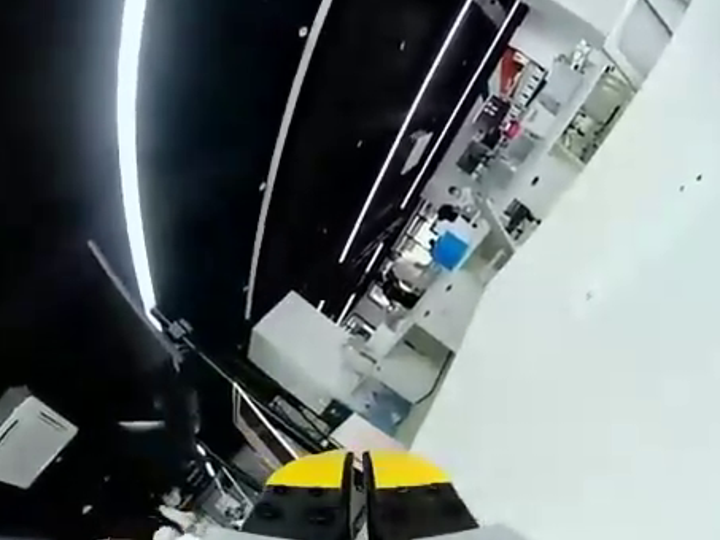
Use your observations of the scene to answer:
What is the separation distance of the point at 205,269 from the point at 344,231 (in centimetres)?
258.9

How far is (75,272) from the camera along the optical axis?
1671mm

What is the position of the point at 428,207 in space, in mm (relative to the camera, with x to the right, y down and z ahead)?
(1079, -1008, 5194)

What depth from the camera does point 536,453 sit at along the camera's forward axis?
0.26 metres

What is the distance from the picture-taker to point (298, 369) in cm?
425.0

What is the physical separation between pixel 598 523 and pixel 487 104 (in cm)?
504.1

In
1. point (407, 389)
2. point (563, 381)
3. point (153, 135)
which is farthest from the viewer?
point (407, 389)

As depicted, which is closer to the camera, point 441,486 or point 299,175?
point 441,486

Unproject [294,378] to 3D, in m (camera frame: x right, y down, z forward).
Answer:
(-0.896, 1.479, 4.352)

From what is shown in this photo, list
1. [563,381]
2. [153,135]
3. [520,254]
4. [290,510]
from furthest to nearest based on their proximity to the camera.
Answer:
[153,135], [520,254], [563,381], [290,510]

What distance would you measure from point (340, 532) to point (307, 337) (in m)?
4.60

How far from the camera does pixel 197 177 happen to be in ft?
7.75

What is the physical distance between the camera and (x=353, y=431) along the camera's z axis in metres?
2.26

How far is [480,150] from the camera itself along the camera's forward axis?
14.873ft

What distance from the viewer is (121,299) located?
0.49 meters

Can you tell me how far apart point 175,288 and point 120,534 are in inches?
131.83

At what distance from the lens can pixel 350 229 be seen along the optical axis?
5.34 meters

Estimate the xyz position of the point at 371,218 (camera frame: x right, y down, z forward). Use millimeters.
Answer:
(178, -837, 5374)

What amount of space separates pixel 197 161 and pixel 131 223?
0.78m

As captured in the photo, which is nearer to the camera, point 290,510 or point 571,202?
point 290,510

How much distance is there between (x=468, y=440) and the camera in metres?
0.43

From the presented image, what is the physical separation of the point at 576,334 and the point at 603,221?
0.798ft

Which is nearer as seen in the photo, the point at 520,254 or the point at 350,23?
the point at 520,254
